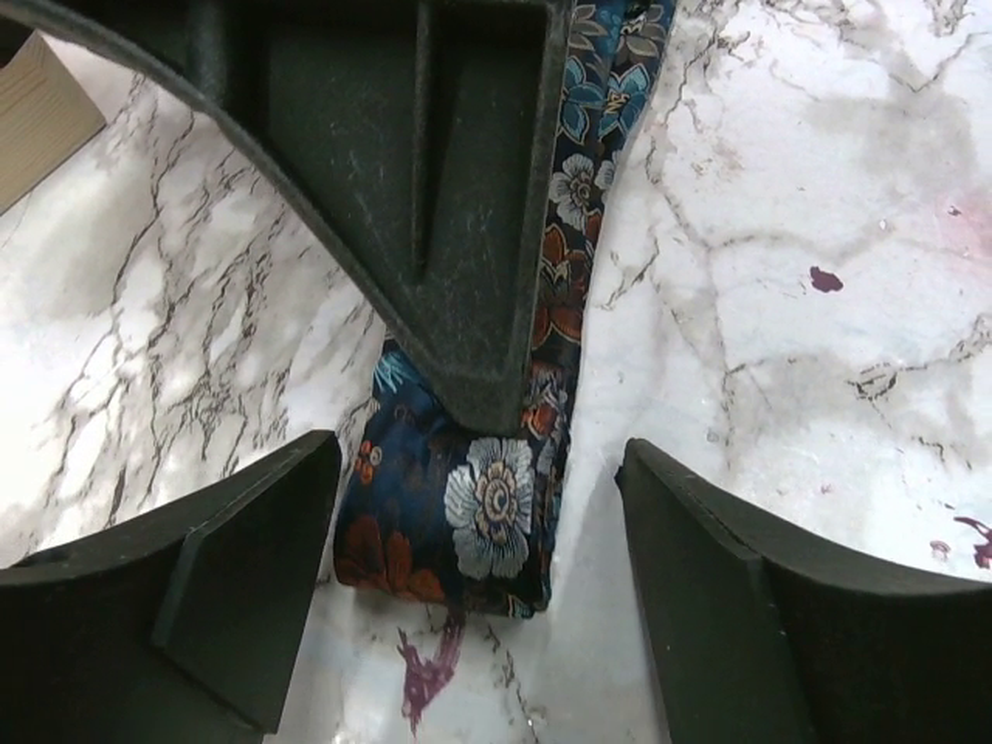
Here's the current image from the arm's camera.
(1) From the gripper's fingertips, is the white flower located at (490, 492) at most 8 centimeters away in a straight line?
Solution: yes
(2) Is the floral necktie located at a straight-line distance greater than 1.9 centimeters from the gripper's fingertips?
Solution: yes
